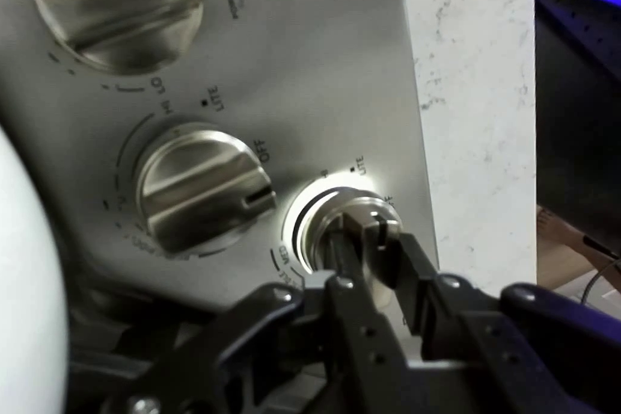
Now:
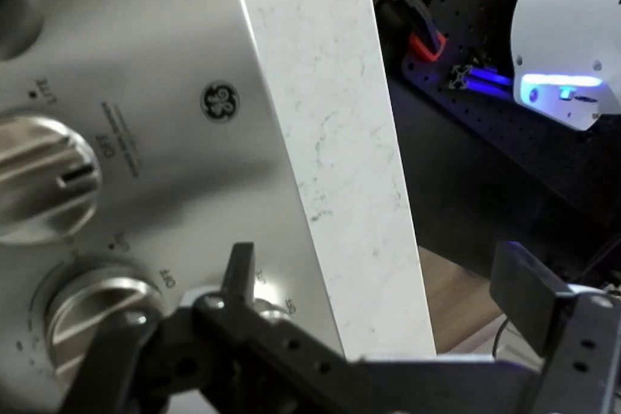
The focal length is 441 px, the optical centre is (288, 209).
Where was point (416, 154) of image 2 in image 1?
hidden
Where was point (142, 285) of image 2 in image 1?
[237, 142]
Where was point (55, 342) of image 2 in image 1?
[145, 193]
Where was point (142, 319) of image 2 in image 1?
on the gripper
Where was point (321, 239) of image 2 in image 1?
[430, 133]
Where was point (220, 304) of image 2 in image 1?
on the gripper
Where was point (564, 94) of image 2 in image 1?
out of view
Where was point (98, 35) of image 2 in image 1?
out of view
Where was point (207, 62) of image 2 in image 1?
out of view
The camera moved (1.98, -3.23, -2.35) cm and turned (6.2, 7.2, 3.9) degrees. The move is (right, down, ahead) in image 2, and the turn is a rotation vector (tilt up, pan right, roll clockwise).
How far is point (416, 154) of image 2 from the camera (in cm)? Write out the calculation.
Match in image 1: hidden, so can't triangulate
Estimated depth ≈ 50.2 cm
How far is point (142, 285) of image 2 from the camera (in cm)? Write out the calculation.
Match in image 1: (237, 142)
Lens distortion: small
With the camera's turn undone = (237, 142) rotated by (-6.2, -7.2, -3.9) degrees = (178, 195)
Disparity in y = 195 − 285 = -90 px
Pixels from centre = 195 − 209 = -14 px
Depth = (focal length × move down − pixels from centre × move ahead) ÷ disparity = (441 × (-3.23) − (-14) × (-2.35)) ÷ (-90) = (-1424.43 − 32.9) ÷ (-90) = -1457.33 ÷ (-90) = 16.2 cm
